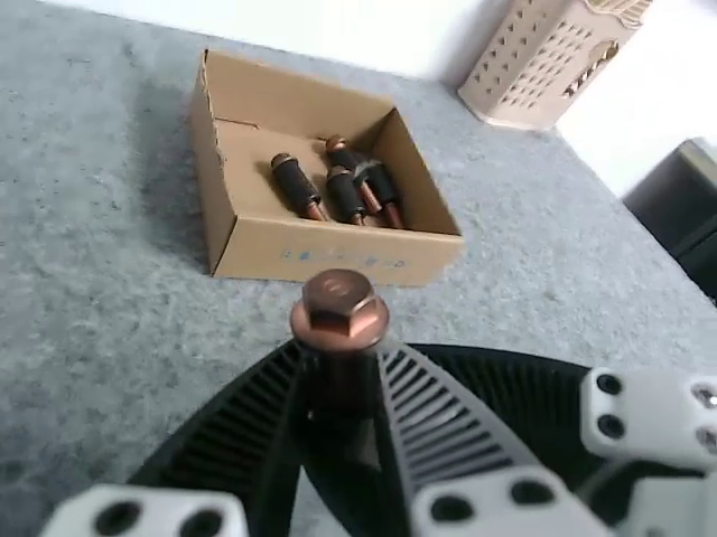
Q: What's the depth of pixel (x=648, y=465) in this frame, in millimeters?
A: 102 mm
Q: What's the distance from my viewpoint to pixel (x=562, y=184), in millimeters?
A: 593 mm
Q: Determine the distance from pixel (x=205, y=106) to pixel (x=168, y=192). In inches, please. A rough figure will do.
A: 2 in
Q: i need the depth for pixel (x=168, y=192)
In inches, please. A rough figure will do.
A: 12 in
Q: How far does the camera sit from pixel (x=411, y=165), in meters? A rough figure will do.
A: 0.39 m
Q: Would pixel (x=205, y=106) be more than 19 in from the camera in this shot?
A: no
